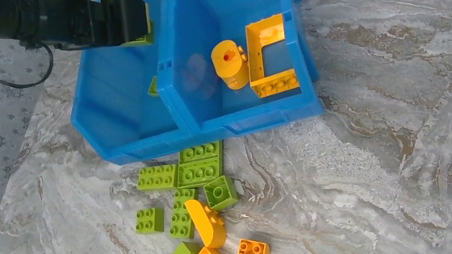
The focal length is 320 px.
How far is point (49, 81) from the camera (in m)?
0.679
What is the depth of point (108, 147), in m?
0.437
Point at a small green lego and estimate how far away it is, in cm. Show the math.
Location: (221, 191)
Edges: (207, 200), (234, 186)
Size in the image = sqrt((234 - 207)^2 + (200 - 186)^2) = 30 px
Real size ≈ 3.8 cm
Distance from the camera = focal length * real size / size in the image = 320 * 3.8 / 30 = 40.5 cm
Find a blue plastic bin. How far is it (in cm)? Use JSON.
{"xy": [202, 2], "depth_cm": 45.6}
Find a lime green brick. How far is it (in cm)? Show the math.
Location: (160, 176)
Edges: (157, 166), (157, 189)
Size in the image = 189 - 166 = 23 px
Real size ≈ 3.2 cm
Distance from the camera = focal length * real size / size in the image = 320 * 3.2 / 23 = 44.5 cm
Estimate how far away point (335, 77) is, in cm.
38.4
